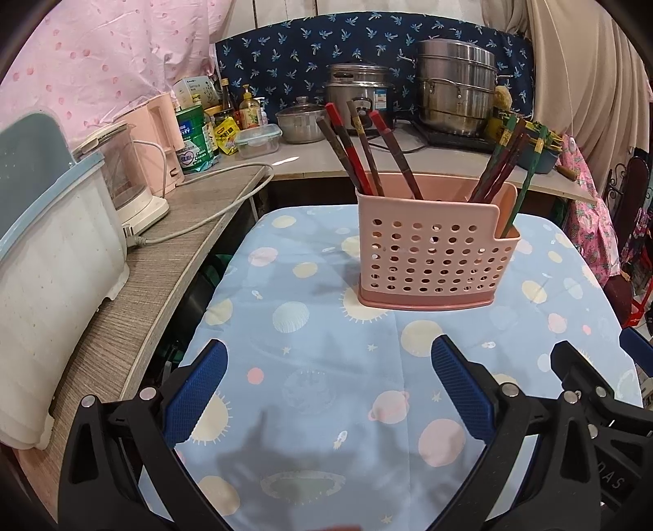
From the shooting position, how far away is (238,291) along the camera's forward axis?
34.3 centimetres

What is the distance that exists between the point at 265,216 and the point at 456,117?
0.643 m

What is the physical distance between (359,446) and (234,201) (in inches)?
15.47

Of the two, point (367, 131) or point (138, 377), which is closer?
point (138, 377)

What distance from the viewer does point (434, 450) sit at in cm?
16.8

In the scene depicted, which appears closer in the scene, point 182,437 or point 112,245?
point 182,437

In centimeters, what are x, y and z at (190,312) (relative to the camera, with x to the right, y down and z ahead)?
(-29.2, 10.1, 47.2)

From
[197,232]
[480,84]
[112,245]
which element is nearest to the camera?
[112,245]

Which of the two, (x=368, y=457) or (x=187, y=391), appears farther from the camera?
(x=368, y=457)

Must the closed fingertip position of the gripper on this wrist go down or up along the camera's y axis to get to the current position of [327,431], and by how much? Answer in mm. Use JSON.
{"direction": "down", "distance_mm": 122}

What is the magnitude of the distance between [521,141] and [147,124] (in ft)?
2.182

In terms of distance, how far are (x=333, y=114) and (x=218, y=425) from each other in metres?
0.309

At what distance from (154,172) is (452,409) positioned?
0.704 m

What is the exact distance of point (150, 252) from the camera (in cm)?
33.3

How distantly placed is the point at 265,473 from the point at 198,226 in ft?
1.168

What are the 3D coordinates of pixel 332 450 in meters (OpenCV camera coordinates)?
(0.004, 0.170, 0.184)

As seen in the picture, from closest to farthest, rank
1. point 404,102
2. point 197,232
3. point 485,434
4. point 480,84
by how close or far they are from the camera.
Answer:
point 485,434
point 197,232
point 480,84
point 404,102

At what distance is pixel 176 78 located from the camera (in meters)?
0.644

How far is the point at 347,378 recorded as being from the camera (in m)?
0.240

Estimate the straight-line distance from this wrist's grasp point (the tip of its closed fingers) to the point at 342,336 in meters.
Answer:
0.156

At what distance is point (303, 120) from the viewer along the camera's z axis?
695 mm

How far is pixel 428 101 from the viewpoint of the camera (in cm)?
62.9

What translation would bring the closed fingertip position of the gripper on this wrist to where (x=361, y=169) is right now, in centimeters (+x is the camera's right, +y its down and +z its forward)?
(3.0, -11.6, 7.2)

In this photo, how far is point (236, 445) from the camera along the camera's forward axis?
0.188 meters

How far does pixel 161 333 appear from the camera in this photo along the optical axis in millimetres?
236

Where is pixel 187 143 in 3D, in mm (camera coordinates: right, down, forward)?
(-405, -352, 587)

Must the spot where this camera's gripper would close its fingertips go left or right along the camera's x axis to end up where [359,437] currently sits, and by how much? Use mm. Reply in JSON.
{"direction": "right", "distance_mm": 30}
